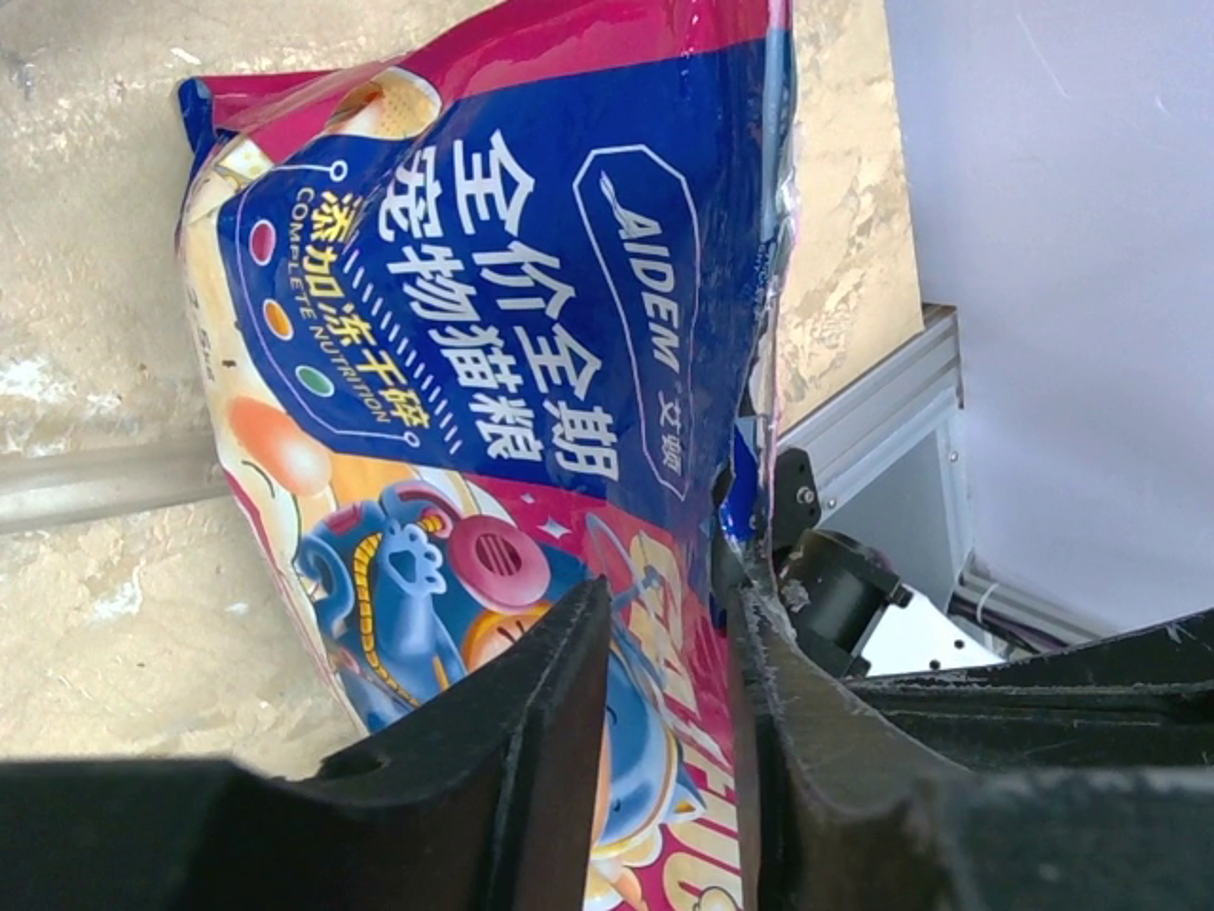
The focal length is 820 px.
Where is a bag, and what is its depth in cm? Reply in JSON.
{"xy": [482, 226], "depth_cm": 17.1}
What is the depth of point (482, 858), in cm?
6.6
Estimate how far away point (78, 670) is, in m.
0.345
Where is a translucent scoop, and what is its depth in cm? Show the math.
Position in the image: (8, 494)
Edge pixels: (52, 456), (61, 524)
Size in pixels = sqrt((61 - 52)^2 + (524 - 456)^2) = 69 px
Actual size ≈ 2.8 cm
Depth = focal length * actual size / size in pixels = 820 * 2.8 / 69 = 33.3 cm
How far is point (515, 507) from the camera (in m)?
0.223
